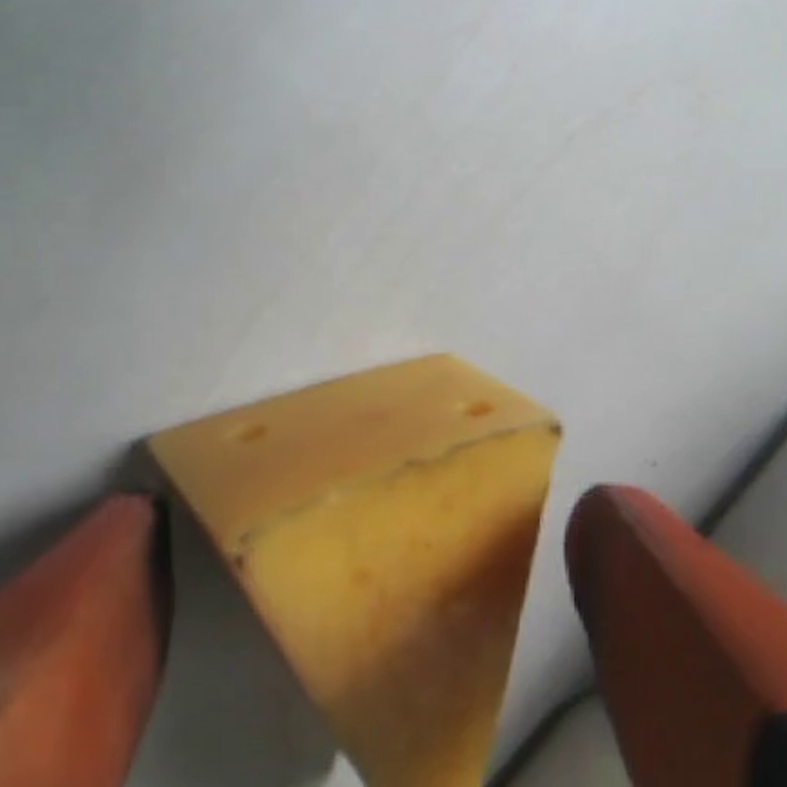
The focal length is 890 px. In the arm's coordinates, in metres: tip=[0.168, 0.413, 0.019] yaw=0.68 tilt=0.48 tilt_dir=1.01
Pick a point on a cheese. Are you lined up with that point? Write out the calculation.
Cheese: at (357, 607)
Where the gripper would land: (386, 550)
Offset right in the image ≈ -0.008 m
Offset up in the image ≈ -0.001 m
Image right, in the arm's axes = (cos(yaw), sin(yaw)) = (cos(0.68), sin(0.68)) = (0.778, 0.629)
Image up, in the arm's axes = (-sin(yaw), cos(yaw)) = (-0.629, 0.778)
Move = offset right * image right + offset up * image up = -0.008 * (0.778, 0.629) + (-0.001) * (-0.629, 0.778) = (-0.006, -0.006) m
Goal = tip + move = (0.168, 0.413) + (-0.006, -0.006) = (0.162, 0.407) m
Distance to move = sqrt((-0.006)^2 + (-0.006)^2) = 0.008 m
Lined up (within 0.02 m)? 0.008 < 0.02, so yes
